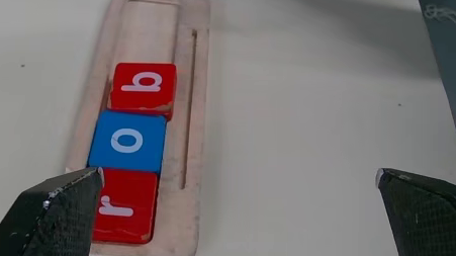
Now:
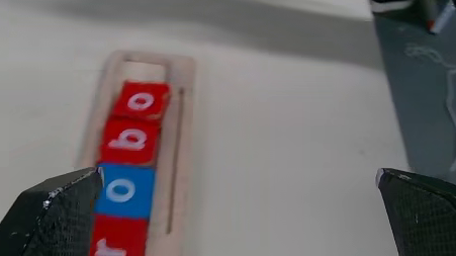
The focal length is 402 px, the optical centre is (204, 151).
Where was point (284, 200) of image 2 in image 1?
[313, 153]
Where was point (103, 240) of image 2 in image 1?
[107, 197]
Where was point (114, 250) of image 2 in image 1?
[120, 208]
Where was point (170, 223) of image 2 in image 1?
[184, 177]
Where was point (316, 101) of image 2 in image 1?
[346, 46]
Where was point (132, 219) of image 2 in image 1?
[141, 172]
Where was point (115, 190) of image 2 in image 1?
[121, 141]
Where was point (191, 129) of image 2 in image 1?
[206, 74]
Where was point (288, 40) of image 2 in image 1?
out of view
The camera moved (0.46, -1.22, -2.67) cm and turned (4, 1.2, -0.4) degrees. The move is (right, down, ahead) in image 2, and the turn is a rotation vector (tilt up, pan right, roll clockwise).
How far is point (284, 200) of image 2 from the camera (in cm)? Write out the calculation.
In image 1: (313, 153)
Lens distortion: small
Corrected for the turn = (313, 153) rotated by (-4, -1.2, 0.4) degrees = (304, 182)
Disparity in x = 304 - 284 = 20 px
Pixels from centre = 304 - 204 = 100 px
Depth = (focal length * move right - pixels from centre * move ahead) / disparity = (402 * 0.46 - 100 * (-2.67)) / 20 = (184.92 - (-267)) / 20 = 451.92 / 20 = 22.6 cm
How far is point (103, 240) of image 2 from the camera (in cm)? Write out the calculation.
In image 1: (107, 197)
Lens distortion: small
Corrected for the turn = (107, 197) rotated by (-4, -1.2, 0.4) degrees = (97, 225)
Disparity in y = 225 - 240 = -15 px
Pixels from centre = 225 - 151 = 74 px
Depth = (focal length * move down - pixels from centre * move ahead) / disparity = (402 * (-1.22) - 74 * (-2.67)) / (-15) = (-490.44 - (-197.58)) / (-15) = -292.86 / (-15) = 19.5 cm
